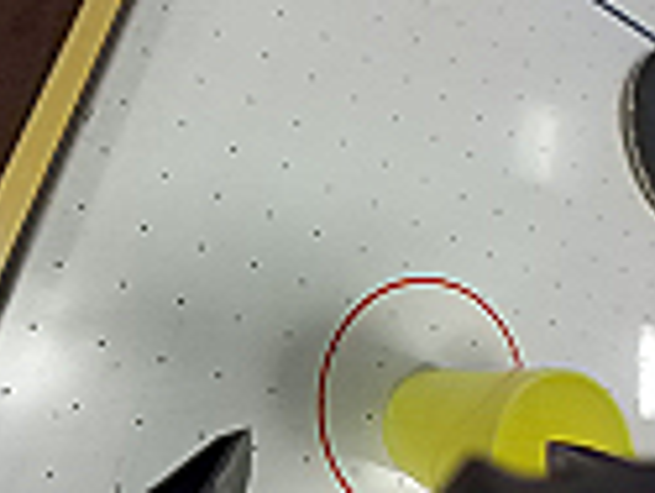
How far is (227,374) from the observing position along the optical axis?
8.45 inches

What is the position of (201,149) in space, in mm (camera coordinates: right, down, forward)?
(-60, -46, 226)

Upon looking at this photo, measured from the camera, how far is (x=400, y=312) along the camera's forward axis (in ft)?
0.83

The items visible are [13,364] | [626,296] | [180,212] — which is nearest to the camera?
[13,364]

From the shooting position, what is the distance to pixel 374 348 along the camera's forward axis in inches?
9.57

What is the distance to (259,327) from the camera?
0.22 meters

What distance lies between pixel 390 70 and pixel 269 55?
7.1 centimetres

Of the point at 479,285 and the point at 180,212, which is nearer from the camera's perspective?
the point at 180,212

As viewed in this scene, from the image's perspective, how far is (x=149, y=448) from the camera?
198mm

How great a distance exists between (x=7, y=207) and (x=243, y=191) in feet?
0.32

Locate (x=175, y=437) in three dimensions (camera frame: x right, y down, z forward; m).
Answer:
(-0.065, 0.082, 0.203)

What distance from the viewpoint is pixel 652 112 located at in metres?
0.34

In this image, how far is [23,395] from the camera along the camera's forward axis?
0.605 feet

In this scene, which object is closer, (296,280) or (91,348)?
(91,348)

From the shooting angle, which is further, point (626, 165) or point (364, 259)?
point (626, 165)

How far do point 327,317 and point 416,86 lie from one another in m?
0.14

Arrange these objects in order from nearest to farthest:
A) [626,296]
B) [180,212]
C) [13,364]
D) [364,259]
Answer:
[13,364]
[180,212]
[364,259]
[626,296]

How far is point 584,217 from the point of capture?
0.31 metres

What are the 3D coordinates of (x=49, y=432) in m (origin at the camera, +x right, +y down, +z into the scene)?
(-0.110, 0.074, 0.186)

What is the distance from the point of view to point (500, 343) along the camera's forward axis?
272 mm

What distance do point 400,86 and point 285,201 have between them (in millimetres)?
101

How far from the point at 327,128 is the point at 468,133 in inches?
3.61

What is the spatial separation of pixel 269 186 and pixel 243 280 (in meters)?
0.05
